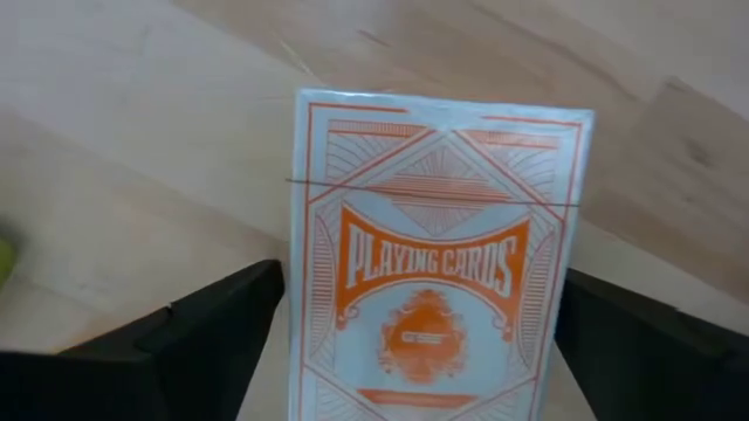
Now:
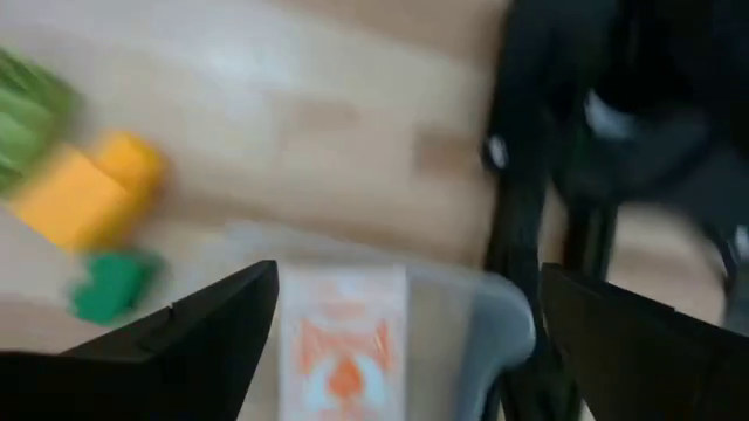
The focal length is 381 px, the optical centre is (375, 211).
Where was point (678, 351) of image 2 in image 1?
on the gripper
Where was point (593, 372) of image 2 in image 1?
on the gripper
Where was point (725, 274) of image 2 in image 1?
out of view
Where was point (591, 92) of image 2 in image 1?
moved
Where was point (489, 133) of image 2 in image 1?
out of view
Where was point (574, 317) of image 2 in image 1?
on the gripper
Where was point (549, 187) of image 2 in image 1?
out of view
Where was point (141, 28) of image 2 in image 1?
[152, 135]
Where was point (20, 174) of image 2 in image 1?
out of view
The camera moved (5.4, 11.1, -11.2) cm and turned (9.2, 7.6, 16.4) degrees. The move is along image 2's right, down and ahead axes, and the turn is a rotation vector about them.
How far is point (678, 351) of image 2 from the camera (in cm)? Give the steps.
In image 1: it moves with the camera, so can't triangulate
Estimated depth ≈ 6.3 cm
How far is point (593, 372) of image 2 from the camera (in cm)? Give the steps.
In image 1: it moves with the camera, so can't triangulate
Estimated depth ≈ 8.4 cm
